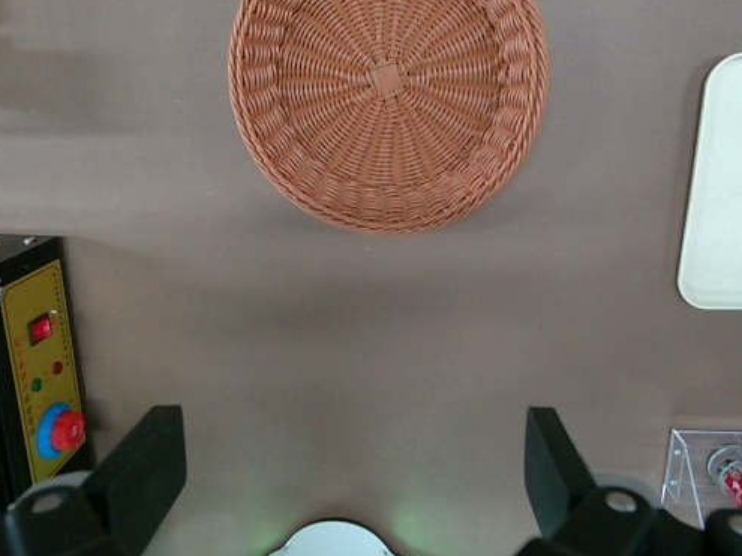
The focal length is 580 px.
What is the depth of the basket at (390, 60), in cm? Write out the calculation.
True size ~ 28.8 cm
Edge pixels: (230, 68), (546, 68)
Apparent size = 546 - 230 = 316 px
Depth = focal length * true size / apparent size = 580 * 28.8 / 316 = 52.9 cm
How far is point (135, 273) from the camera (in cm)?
64.9
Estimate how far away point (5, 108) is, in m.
0.61
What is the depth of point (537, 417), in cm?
13.9
